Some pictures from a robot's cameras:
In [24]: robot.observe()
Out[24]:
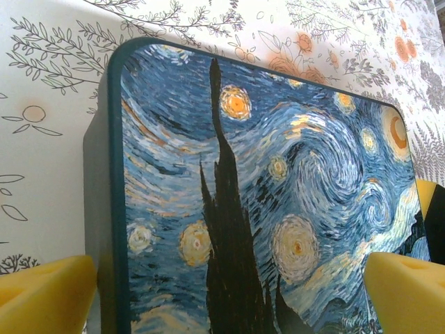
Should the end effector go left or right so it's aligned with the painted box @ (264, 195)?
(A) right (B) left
(A) right

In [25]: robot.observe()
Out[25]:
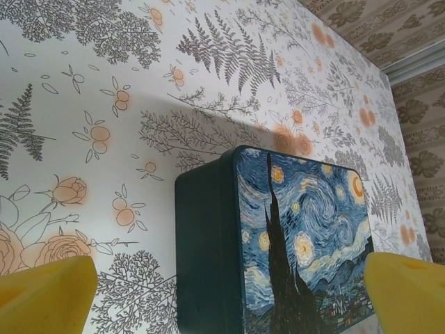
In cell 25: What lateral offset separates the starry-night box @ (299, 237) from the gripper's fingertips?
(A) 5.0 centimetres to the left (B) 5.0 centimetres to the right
(B) 5.0 centimetres to the right

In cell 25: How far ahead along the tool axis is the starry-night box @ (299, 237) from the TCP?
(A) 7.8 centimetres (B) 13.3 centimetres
(A) 7.8 centimetres

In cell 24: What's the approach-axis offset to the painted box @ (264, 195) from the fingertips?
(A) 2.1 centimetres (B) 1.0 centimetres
(B) 1.0 centimetres

